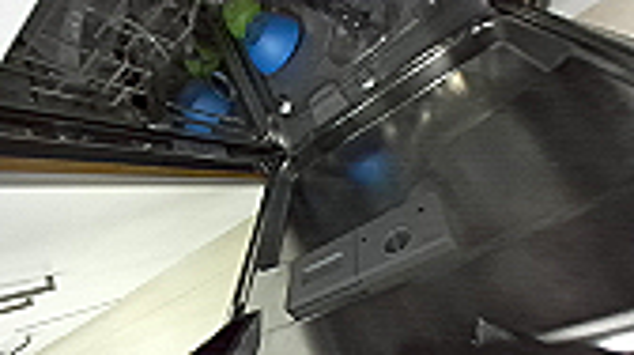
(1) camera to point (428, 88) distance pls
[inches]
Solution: 22.9 inches
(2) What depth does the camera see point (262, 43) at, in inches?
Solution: 26.7 inches
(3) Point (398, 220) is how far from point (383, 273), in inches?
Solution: 2.5 inches
